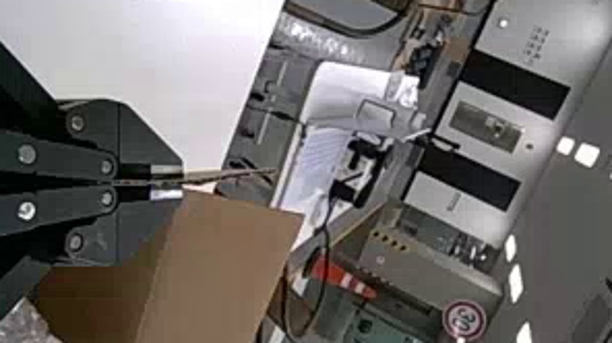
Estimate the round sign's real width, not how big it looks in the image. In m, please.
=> approx. 0.44 metres
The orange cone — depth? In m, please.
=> approx. 4.94 metres
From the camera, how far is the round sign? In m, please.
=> approx. 4.85 metres
